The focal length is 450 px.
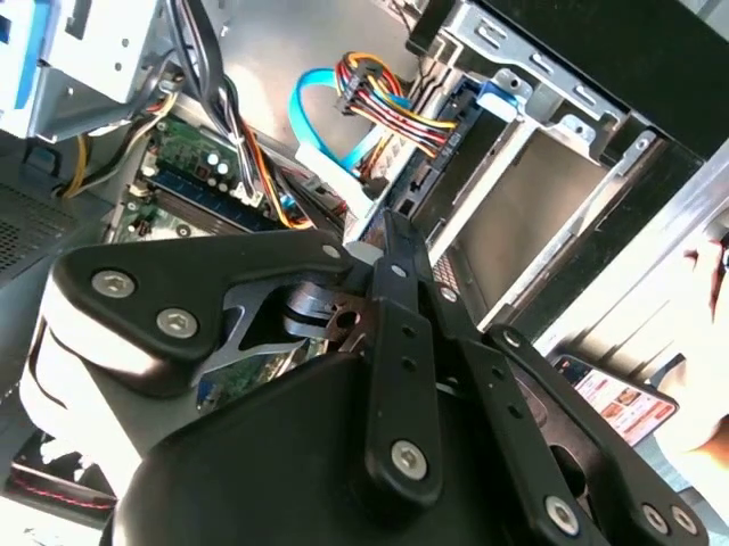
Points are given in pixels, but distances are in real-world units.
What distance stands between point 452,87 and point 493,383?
15.1 centimetres

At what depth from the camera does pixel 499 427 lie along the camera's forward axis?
0.08m

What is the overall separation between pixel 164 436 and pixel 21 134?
0.19m

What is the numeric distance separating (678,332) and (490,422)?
445mm

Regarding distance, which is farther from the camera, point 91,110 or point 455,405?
point 91,110

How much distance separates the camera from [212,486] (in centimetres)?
5.6

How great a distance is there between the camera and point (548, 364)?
0.378 ft

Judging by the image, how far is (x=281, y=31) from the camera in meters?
0.32

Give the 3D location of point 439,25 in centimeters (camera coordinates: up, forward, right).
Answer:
(9.0, 16.4, 2.8)

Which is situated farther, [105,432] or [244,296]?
[244,296]

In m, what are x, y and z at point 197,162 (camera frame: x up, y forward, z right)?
(0.082, 0.341, -0.126)

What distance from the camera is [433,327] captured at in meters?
0.11

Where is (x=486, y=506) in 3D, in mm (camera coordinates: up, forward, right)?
(-38, 71, 20)

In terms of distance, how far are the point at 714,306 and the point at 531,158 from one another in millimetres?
217

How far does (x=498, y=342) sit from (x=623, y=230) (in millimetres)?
117

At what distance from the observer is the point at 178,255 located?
86 mm

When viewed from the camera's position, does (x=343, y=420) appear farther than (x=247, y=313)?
No

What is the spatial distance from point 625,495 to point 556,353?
1.245 ft

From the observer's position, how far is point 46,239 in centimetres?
29.9

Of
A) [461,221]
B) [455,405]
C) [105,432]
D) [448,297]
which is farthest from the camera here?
[461,221]

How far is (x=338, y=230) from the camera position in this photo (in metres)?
0.30

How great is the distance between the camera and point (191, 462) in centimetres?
5.7

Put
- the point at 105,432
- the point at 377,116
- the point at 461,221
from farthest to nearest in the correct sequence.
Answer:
the point at 461,221, the point at 377,116, the point at 105,432
